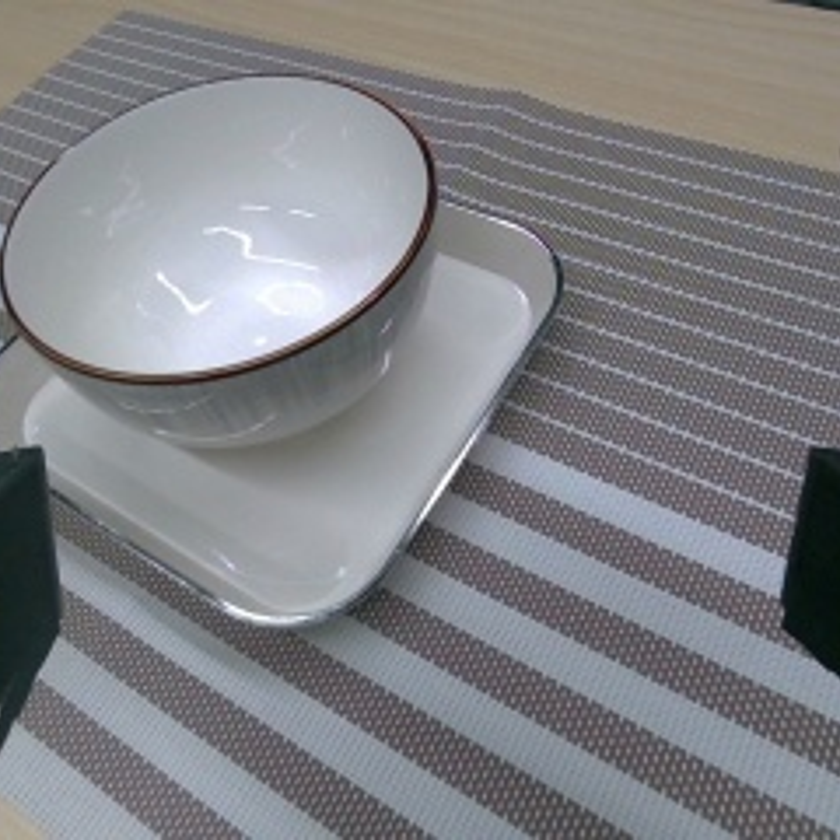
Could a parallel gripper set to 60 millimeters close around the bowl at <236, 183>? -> No.
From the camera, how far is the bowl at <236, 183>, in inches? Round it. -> It's roughly 9 inches from the lens.
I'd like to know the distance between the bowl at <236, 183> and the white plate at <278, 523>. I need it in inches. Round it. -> Looks like 4 inches.
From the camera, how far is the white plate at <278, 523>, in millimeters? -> I'd say 219 millimeters.
